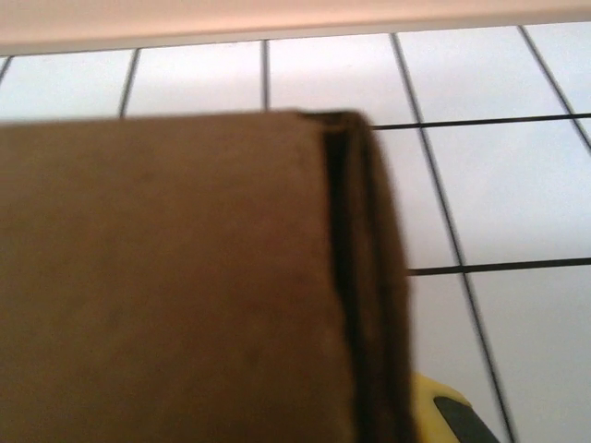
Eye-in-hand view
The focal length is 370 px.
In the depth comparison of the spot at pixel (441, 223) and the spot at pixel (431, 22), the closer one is the spot at pixel (441, 223).
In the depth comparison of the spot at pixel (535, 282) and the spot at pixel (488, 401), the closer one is the spot at pixel (488, 401).
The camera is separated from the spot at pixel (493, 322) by 174mm.
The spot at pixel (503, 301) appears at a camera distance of 179mm.
